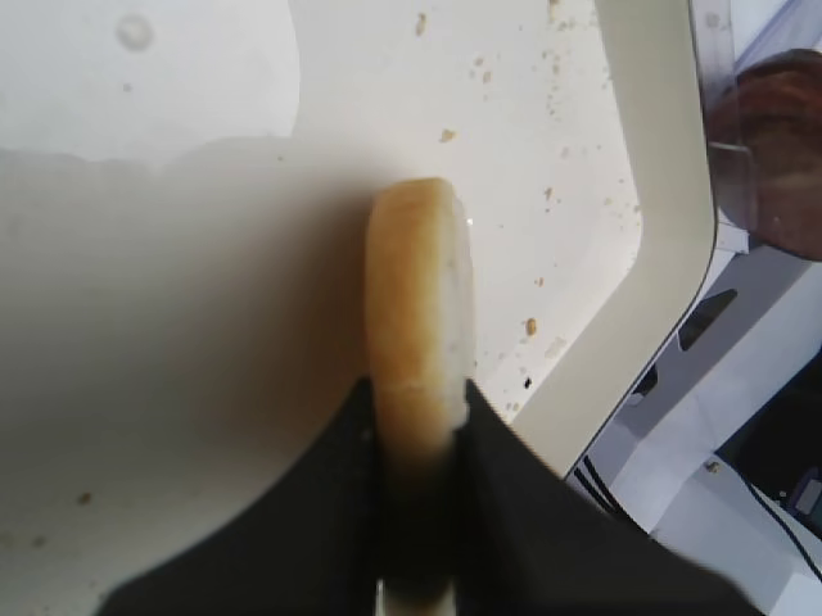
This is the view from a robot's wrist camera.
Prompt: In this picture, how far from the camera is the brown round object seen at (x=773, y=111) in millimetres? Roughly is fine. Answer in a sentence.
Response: The camera is 207mm from the brown round object seen at (x=773, y=111).

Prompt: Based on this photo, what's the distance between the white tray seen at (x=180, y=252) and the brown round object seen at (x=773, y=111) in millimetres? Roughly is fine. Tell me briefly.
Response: Best guess: 190mm.

